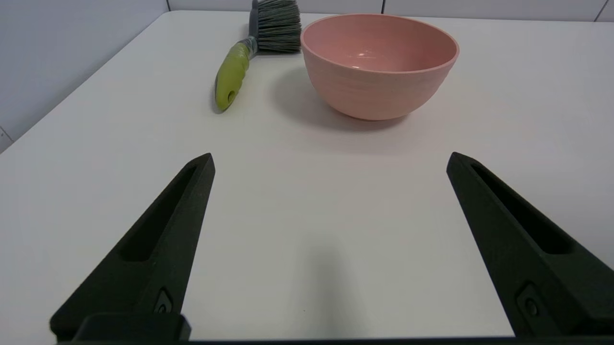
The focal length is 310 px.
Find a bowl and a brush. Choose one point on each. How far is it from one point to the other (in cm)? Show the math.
Bowl: pixel (380, 56), depth ≈ 36.1 cm
Brush: pixel (274, 37), depth ≈ 42.2 cm
Difference in the image plane ≈ 14.1 cm
Depth difference = 42.2 - 36.1 = 6.1 cm
Distance = √(difference in the image plane² + depth difference²) = √(14.1² + 6.1²) = 15.4 cm
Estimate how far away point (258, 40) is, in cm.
42.3
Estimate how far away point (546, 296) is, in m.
0.071
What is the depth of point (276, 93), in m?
0.362
